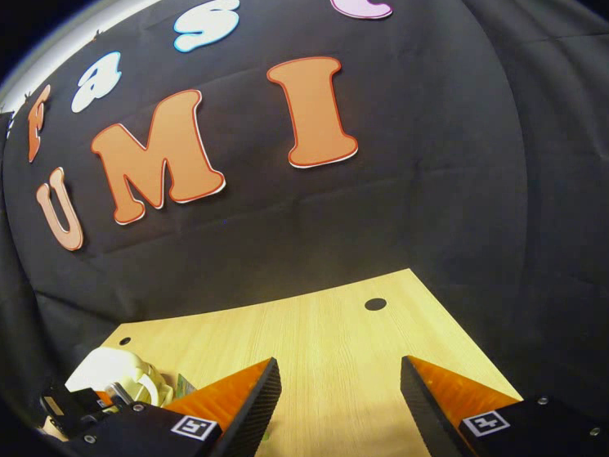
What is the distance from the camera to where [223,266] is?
703mm

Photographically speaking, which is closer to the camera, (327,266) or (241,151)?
(241,151)

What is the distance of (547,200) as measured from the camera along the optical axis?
40.3 cm

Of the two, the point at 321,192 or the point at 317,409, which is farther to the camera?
the point at 321,192

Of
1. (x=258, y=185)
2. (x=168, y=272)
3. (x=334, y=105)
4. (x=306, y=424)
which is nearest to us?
(x=306, y=424)

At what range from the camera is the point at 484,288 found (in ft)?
2.025

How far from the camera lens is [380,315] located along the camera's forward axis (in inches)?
21.77

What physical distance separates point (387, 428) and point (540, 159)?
0.664m

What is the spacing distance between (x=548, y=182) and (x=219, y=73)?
0.797 meters

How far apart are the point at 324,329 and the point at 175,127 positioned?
2.116 ft

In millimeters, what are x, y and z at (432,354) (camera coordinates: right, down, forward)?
(229, 258, 388)

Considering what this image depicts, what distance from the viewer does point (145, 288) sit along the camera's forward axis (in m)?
0.734

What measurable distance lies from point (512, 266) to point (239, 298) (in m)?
0.782

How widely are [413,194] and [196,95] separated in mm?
602

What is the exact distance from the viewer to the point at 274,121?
552mm

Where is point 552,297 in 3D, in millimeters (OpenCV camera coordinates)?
(625, 187, 426)

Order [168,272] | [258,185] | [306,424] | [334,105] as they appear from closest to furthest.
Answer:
[306,424] → [334,105] → [258,185] → [168,272]

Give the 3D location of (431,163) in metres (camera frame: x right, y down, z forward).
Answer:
(0.308, -0.190, 0.586)

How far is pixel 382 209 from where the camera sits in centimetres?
64.2

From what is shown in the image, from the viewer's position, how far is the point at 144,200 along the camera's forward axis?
0.611 metres

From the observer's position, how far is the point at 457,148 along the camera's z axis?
0.567 metres

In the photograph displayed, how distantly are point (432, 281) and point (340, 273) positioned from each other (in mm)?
297

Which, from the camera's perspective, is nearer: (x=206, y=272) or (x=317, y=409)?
(x=317, y=409)
